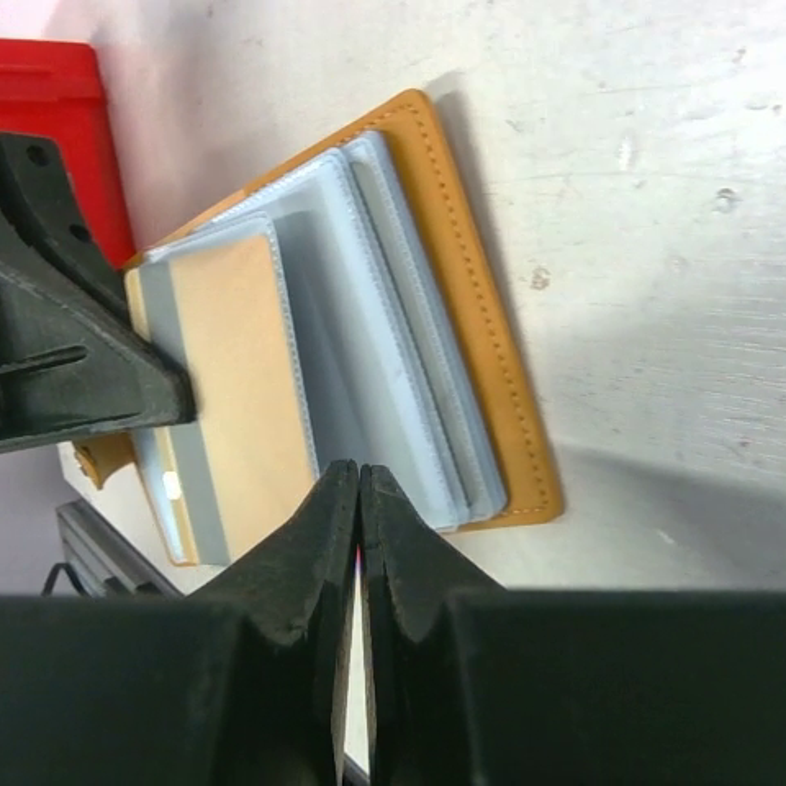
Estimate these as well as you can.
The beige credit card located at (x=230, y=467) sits 19.0 cm from the camera.
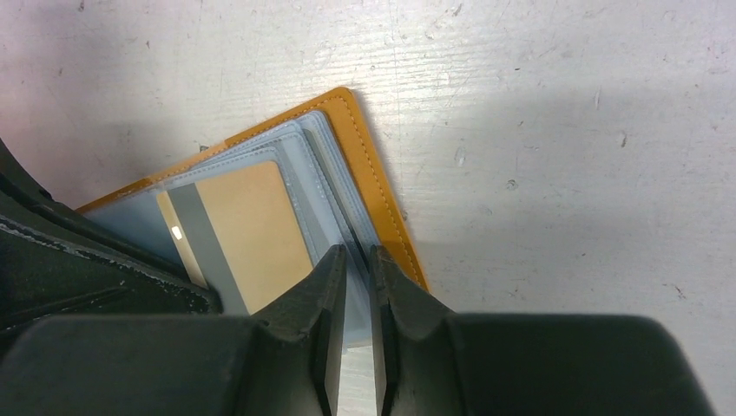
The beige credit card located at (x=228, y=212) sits 15.6 cm from the camera.
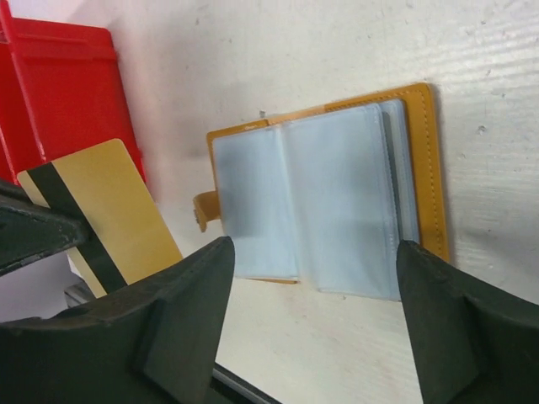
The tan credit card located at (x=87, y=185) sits 19.3 cm from the camera.
